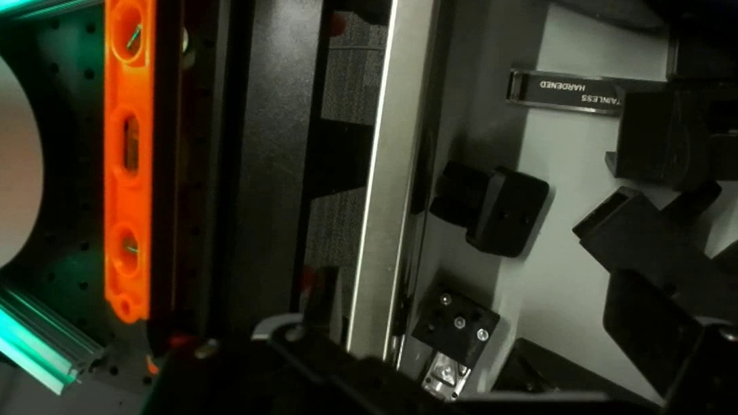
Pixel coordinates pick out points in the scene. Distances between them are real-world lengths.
Tell me the distance between the point at (261, 296) and the point at (529, 200). Spell it out. six inches
Which one is more distant from the lens: the point at (626, 315) or the point at (257, 19)? the point at (257, 19)
i need the depth for the point at (529, 200)
Spell it out. nine inches
What is the distance between the camera and the point at (164, 227)? Spell it out. ten inches
In three-dimensional space, how far apart are the point at (626, 315) and the point at (731, 90)? Spell it out. four inches
Can you estimate how far the point at (164, 227) is from the point at (592, 27)? Spell it out. nine inches
hey which is further back, the point at (261, 296) or the point at (592, 27) the point at (261, 296)
Camera-to-point at (731, 90) range? Spell it out. seven inches
